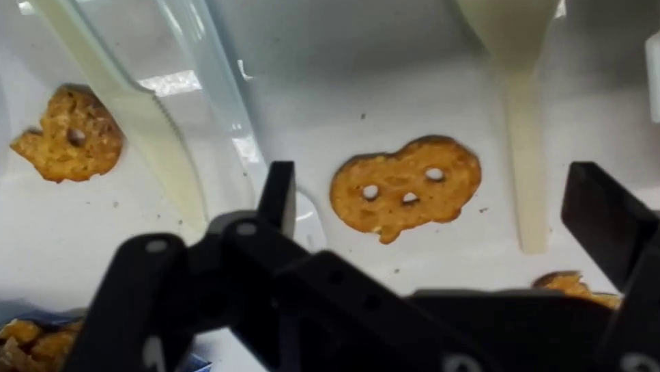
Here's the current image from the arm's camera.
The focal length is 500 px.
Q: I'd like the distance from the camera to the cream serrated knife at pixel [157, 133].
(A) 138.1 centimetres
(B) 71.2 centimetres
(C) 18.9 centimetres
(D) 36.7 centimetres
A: C
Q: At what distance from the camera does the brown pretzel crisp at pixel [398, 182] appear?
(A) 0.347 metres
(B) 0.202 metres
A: B
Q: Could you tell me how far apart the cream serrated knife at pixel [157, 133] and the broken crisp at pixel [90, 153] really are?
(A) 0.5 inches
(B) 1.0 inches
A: B
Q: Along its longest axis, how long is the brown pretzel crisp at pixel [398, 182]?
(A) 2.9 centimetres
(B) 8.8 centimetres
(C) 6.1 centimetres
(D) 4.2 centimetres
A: C
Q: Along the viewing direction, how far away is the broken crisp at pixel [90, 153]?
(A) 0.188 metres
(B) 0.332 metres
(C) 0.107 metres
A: A
